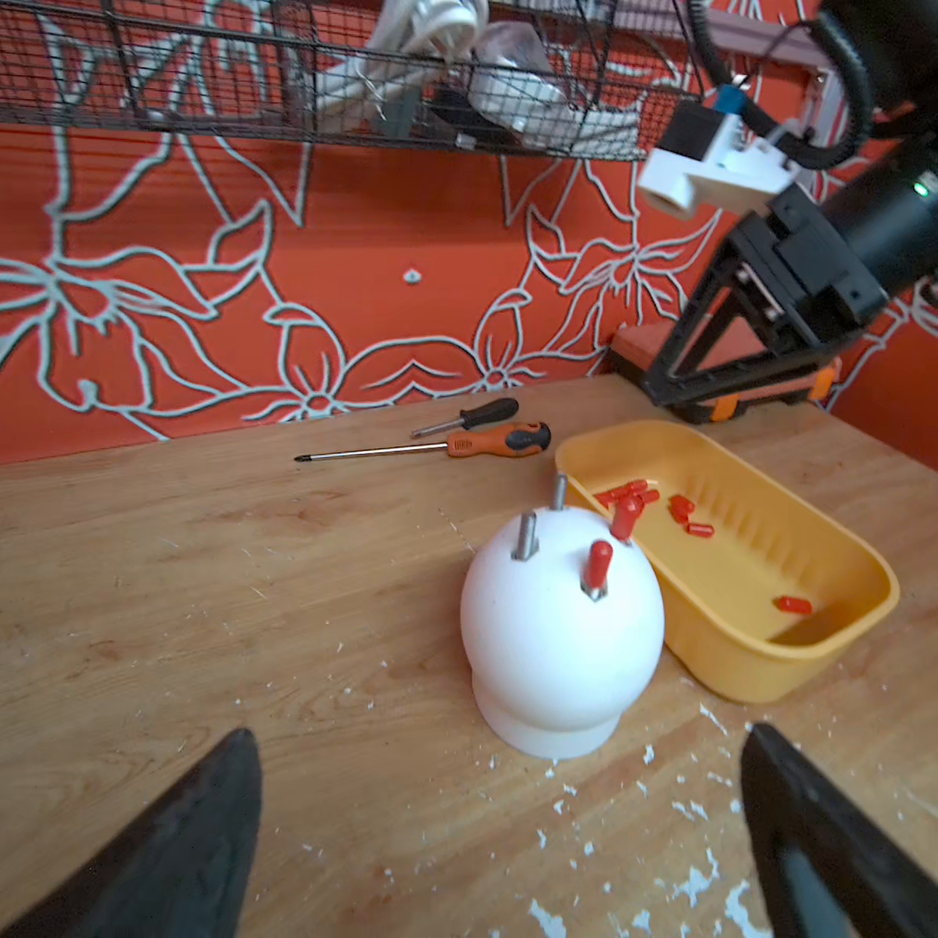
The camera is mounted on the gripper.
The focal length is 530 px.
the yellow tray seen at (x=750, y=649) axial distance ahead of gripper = 16.4 cm
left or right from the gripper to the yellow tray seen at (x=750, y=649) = right
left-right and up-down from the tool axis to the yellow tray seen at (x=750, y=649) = right by 14.9 cm and down by 14.7 cm
